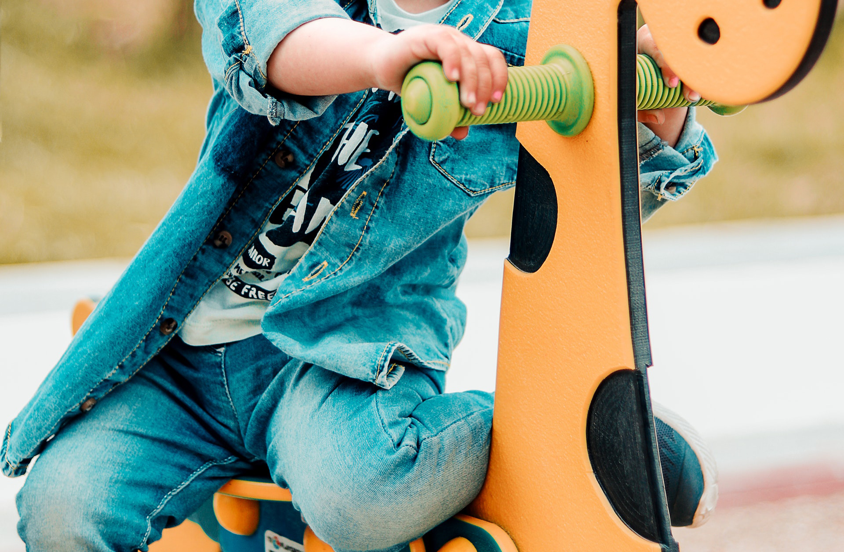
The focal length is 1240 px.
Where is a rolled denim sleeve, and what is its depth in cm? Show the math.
Position in the image: (672, 164)
Endpoints: (642, 217), (702, 126)
Span in the image = √((702 - 642)² + (217 - 126)²) = 109 px
True span ≈ 9.4 cm
Depth = focal length · true span / span in the image = 1240 · 9.4 / 109 = 106.9 cm
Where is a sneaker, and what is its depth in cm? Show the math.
Position in the image: (685, 469)
Endpoints: (661, 405), (700, 525)
Span in the image = √((700 - 661)² + (525 - 405)²) = 126 px
True span ≈ 10.8 cm
Depth = focal length · true span / span in the image = 1240 · 10.8 / 126 = 106.3 cm
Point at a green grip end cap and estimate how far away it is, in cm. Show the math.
Position in the image: (573, 90)
Endpoints: (569, 45), (576, 135)
Span in the image = √((576 - 569)² + (135 - 45)²) = 90 px
True span ≈ 6.5 cm
Depth = focal length · true span / span in the image = 1240 · 6.5 / 90 = 89.6 cm
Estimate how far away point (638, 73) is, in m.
0.904
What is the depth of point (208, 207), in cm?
118.5
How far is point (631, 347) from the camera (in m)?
0.899
